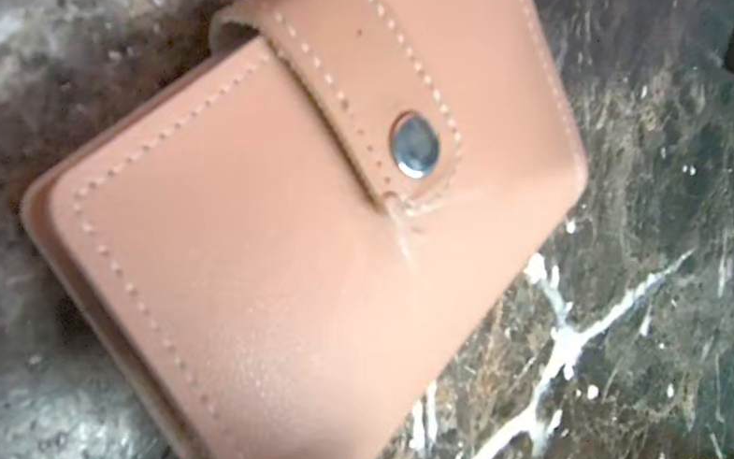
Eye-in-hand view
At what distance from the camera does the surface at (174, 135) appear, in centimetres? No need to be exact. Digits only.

8

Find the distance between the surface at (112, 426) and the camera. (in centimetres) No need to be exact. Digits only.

10

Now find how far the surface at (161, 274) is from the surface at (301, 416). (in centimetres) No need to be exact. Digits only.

3

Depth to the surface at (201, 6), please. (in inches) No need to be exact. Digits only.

4

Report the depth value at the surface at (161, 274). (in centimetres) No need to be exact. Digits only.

8

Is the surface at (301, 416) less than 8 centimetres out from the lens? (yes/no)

no

